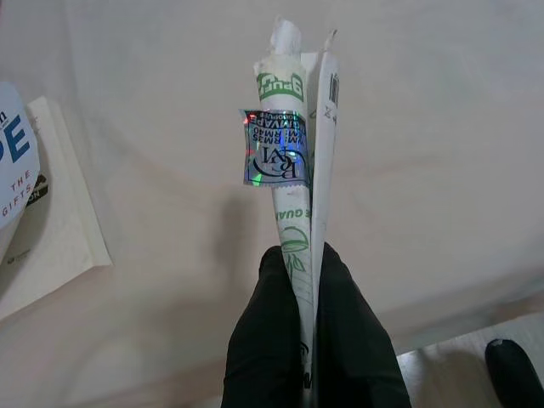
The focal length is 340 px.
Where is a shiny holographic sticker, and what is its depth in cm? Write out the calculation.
Pixel: (276, 146)
Edges: (246, 149), (307, 147)
Apparent size = sqrt((307 - 246)^2 + (149 - 147)^2) = 61 px
True size ≈ 1.4 cm
Distance from the camera = focal length * true size / apparent size = 340 * 1.4 / 61 = 7.8 cm
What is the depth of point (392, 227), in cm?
24.7
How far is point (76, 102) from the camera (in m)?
0.339
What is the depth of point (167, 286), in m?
0.257
